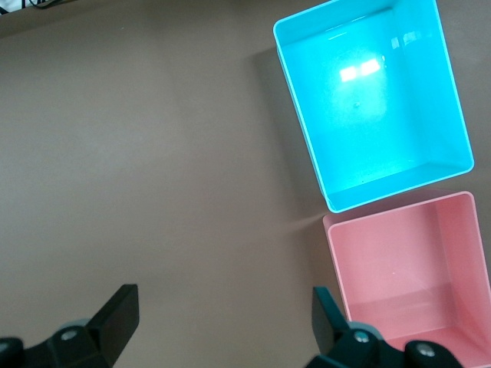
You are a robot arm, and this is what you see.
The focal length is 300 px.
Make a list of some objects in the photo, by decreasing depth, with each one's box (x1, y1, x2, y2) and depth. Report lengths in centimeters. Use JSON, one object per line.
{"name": "pink plastic bin", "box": [324, 189, 491, 367], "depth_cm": 59.1}
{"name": "blue plastic bin", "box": [274, 0, 473, 212], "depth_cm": 55.3}

